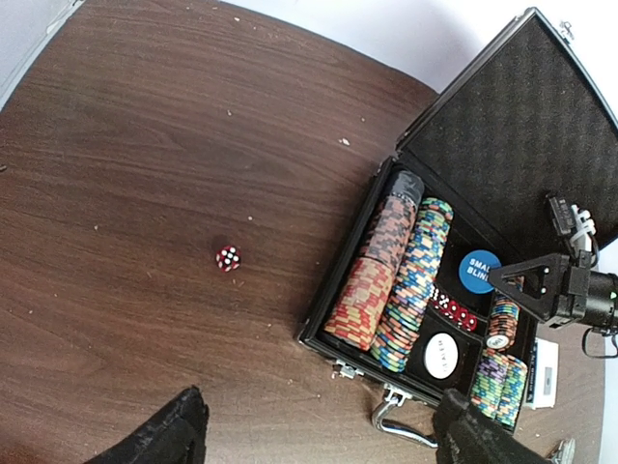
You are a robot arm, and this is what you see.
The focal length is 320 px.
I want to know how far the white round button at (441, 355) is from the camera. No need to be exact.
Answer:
12 in.
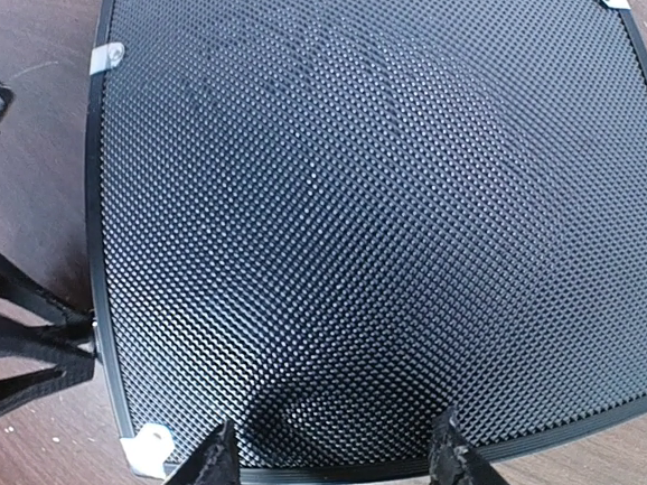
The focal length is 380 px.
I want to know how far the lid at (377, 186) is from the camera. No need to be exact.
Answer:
4 in.
